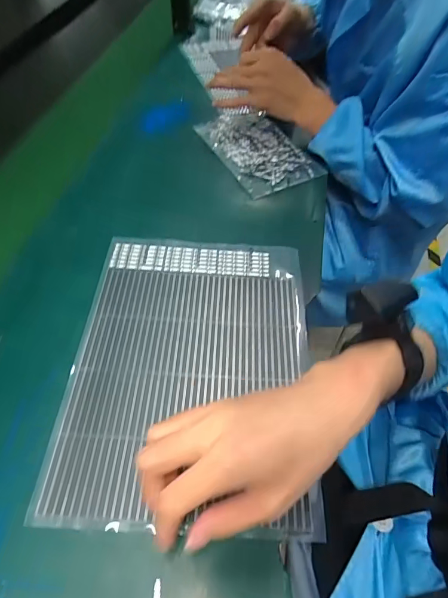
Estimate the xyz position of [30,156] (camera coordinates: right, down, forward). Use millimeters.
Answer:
(-436, -321, 863)

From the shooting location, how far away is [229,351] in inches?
15.41

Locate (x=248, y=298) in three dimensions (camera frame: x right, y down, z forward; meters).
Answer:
(0.028, 0.000, 0.432)

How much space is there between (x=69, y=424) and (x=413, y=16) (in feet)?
1.877

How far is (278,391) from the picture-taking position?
0.286m

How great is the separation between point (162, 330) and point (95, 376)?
0.079 meters

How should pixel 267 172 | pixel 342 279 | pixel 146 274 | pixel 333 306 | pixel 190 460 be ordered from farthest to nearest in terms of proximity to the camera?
1. pixel 333 306
2. pixel 342 279
3. pixel 267 172
4. pixel 146 274
5. pixel 190 460

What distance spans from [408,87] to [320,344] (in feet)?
3.086

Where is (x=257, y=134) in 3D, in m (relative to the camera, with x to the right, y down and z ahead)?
(0.052, -0.257, 0.600)

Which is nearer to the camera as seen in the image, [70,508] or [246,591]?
[246,591]

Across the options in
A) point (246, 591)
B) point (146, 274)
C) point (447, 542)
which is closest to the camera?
point (246, 591)

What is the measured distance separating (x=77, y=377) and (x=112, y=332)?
0.055 m

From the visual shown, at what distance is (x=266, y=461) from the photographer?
0.238 metres

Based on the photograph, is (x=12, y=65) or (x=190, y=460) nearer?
(x=190, y=460)

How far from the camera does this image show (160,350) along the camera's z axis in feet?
1.274

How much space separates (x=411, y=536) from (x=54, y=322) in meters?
0.459

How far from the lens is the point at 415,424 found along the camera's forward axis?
17.55 inches

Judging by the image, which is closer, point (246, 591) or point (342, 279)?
point (246, 591)

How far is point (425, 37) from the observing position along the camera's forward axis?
42.8 cm

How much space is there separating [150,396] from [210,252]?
7.53 inches

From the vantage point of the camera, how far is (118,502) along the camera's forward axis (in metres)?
0.305

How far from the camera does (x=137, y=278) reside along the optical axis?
0.438 metres

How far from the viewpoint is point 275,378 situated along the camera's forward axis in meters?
0.375
